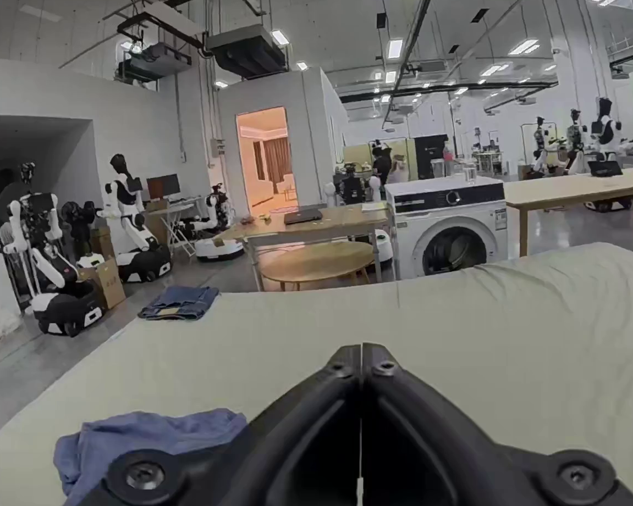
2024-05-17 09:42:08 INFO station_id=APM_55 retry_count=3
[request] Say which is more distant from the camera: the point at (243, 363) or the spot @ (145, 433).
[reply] the point at (243, 363)
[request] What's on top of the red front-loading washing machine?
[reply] The washer is white, not red; there are small metallic cup-like items on top.
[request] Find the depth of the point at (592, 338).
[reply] around 52 centimeters
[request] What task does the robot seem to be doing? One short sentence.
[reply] It seems to be folding or handling clothes on a covered surface.
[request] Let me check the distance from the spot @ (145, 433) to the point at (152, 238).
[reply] around 355 centimeters
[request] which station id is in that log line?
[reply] APM_55
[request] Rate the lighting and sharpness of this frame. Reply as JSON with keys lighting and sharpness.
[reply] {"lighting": "bright, overhead indoor lights", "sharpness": "somewhat soft, background detail smeared"}
